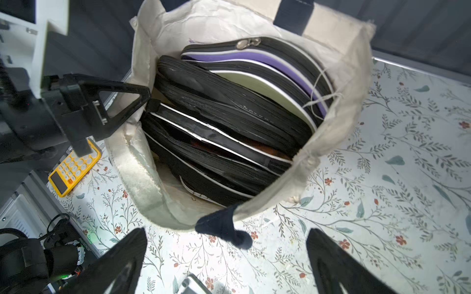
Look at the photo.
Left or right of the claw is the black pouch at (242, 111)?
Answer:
right
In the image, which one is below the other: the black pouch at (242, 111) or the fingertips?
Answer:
the fingertips
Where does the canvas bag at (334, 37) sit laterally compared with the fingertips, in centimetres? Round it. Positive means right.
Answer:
11
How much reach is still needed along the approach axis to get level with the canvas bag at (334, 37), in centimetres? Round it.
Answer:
14
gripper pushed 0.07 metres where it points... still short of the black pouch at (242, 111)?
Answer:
yes
